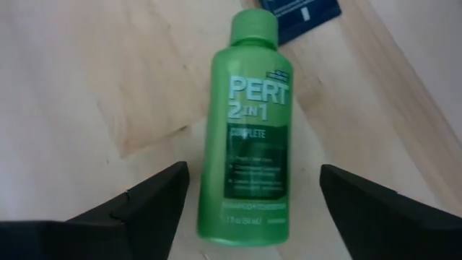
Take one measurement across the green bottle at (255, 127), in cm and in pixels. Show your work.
Physical span ≈ 3.2 cm
Edges: (207, 126), (290, 128)
Apparent span = √((290 − 207)² + (128 − 126)²) = 83 px
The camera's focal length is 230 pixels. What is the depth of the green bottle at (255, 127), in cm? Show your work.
Depth = focal length × physical span / apparent span = 230 × 3.2 / 83 = 8.9 cm
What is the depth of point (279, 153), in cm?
8.5
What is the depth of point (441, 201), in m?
0.121
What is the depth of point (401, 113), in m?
0.124
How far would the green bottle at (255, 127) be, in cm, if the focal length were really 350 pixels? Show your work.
Depth = focal length × physical span / apparent span = 350 × 3.2 / 83 = 13.5 cm
